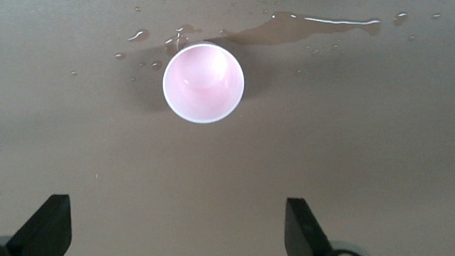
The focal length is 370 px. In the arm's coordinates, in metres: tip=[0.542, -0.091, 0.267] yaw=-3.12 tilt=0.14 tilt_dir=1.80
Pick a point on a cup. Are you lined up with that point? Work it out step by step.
Cup: pixel (203, 78)
Spot straight below the gripper: (185, 80)
Offset right in the image ≈ 0.022 m
Offset up in the image ≈ 0.005 m
Image right, in the arm's axes = (cos(yaw), sin(yaw)) = (cos(-3.12), sin(-3.12)) = (-1.000, -0.022)
Image up, in the arm's axes = (-sin(yaw), cos(yaw)) = (0.022, -1.000)
Move = offset right × image right + offset up × image up = 0.022 × (-1.000, -0.022) + 0.005 × (0.022, -1.000) = (-0.022, -0.005) m
Target = tip + move = (0.542, -0.091) + (-0.022, -0.005) = (0.520, -0.096) m
Distance to move = √((-0.022)² + (-0.005)²) = 0.023 m
Lined up (within 0.02 m)? 0.023 ≥ 0.02, so no
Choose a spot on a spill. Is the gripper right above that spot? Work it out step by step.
Spill: pixel (287, 26)
Spot straight below the gripper: (185, 80)
Offset right in the image ≈ 0.119 m
Offset up in the image ≈ 0.060 m
Image right, in the arm's axes = (cos(yaw), sin(yaw)) = (cos(-3.12), sin(-3.12)) = (-1.000, -0.022)
Image up, in the arm's axes = (-sin(yaw), cos(yaw)) = (0.022, -1.000)
Move = offset right × image right + offset up × image up = 0.119 × (-1.000, -0.022) + 0.060 × (0.022, -1.000) = (-0.118, -0.063) m
Target = tip + move = (0.542, -0.091) + (-0.118, -0.063) = (0.424, -0.154) m
Distance to move = √((-0.118)² + (-0.063)²) = 0.134 m
Lined up (within 0.02 m)? 0.134 ≥ 0.02, so no
